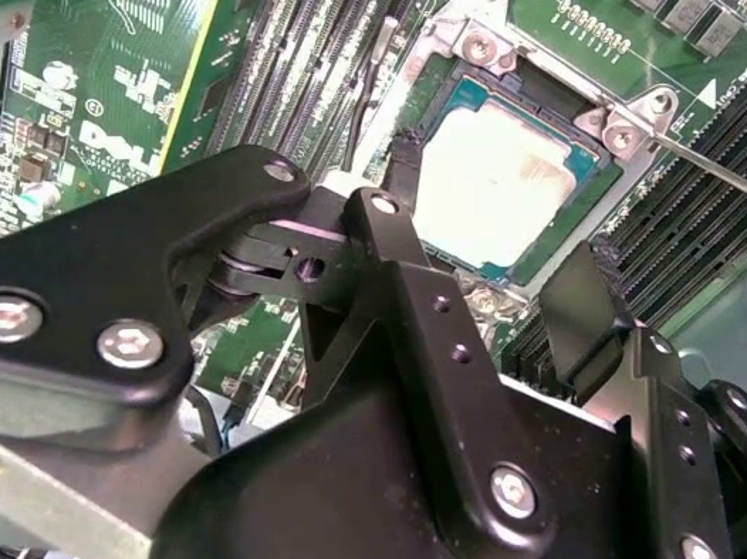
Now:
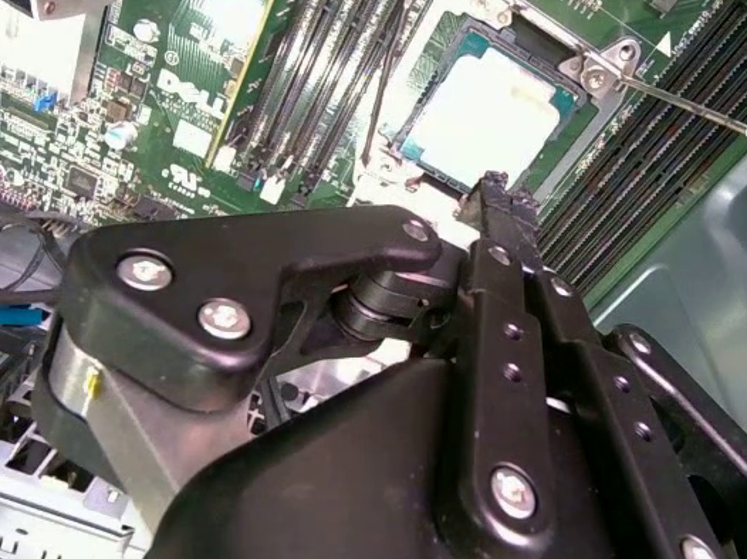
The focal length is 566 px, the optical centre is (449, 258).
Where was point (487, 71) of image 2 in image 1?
[485, 128]
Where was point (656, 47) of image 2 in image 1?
[698, 97]
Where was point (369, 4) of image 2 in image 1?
[336, 45]
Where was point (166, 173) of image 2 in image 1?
hidden
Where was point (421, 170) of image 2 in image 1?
hidden
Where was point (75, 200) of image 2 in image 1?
out of view
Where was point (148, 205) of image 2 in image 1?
hidden
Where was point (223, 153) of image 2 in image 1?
hidden
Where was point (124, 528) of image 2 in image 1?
out of view
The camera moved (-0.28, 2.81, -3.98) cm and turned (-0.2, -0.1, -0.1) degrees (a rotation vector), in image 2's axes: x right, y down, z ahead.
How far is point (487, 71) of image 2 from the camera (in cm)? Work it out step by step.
Match in image 1: (485, 128)
Lens distortion: small
Without the rotation = (485, 128) rotated by (0.2, 0.1, 0.1) degrees = (486, 126)
Disparity in y = 126 − 71 = 55 px
Pixels from centre = 126 − 258 = -132 px
Depth = (focal length × move down − pixels from centre × move ahead) ÷ disparity = (566 × 2.81 − (-132) × (-3.98)) ÷ 55 = (1590.46 − 525.36) ÷ 55 = 1065.1 ÷ 55 = 19.4 cm
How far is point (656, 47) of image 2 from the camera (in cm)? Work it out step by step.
Match in image 1: (698, 97)
Lens distortion: small
Without the rotation = (698, 97) rotated by (0.2, 0.1, 0.1) degrees = (700, 95)
Disparity in y = 95 − 47 = 48 px
Pixels from centre = 95 − 258 = -163 px
Depth = (focal length × move down − pixels from centre × move ahead) ÷ disparity = (566 × 2.81 − (-163) × (-3.98)) ÷ 48 = (1590.46 − 648.74) ÷ 48 = 941.72 ÷ 48 = 19.6 cm
